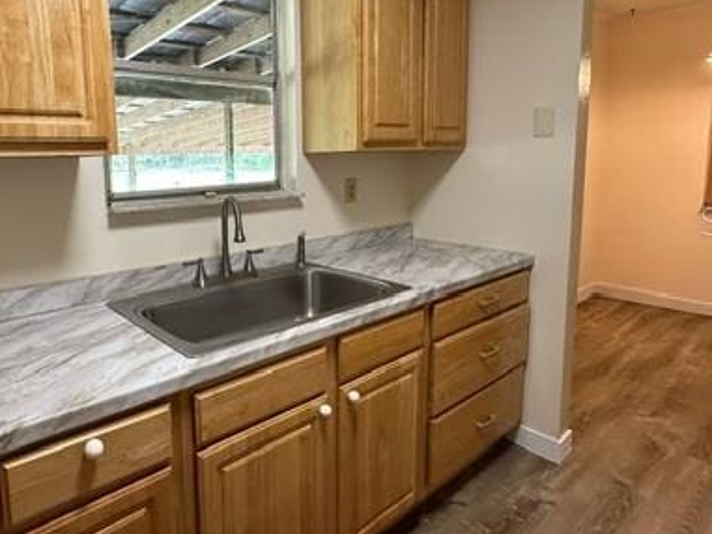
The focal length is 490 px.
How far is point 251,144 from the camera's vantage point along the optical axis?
77.9 inches

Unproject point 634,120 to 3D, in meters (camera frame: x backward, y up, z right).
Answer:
(-4.44, 1.27, 2.28)

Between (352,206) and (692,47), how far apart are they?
3411mm

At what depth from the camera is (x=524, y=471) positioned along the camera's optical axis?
2.36 m

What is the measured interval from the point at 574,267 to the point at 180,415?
1.80 metres

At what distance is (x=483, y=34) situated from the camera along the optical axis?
2.27 m

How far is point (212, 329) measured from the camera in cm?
168

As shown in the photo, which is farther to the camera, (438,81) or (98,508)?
(438,81)

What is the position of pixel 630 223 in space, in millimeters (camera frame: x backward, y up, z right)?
(-4675, 420, 2318)

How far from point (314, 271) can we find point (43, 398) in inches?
46.5

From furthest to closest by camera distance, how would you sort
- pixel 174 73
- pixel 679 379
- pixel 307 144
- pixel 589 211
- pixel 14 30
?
pixel 589 211
pixel 679 379
pixel 307 144
pixel 174 73
pixel 14 30

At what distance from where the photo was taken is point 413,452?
182 centimetres

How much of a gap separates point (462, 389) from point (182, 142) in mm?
1426

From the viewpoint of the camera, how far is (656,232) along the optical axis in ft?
14.9

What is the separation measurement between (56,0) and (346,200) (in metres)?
1.50

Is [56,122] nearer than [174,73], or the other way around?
[56,122]

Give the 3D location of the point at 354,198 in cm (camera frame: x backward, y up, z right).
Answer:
(-236, 34, -3)

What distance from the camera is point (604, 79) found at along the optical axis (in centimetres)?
451

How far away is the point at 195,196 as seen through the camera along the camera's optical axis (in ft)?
5.76

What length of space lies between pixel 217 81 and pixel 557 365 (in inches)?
74.1

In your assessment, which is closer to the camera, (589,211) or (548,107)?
(548,107)

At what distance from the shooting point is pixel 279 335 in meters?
1.26

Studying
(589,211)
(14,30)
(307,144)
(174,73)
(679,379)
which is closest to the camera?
(14,30)
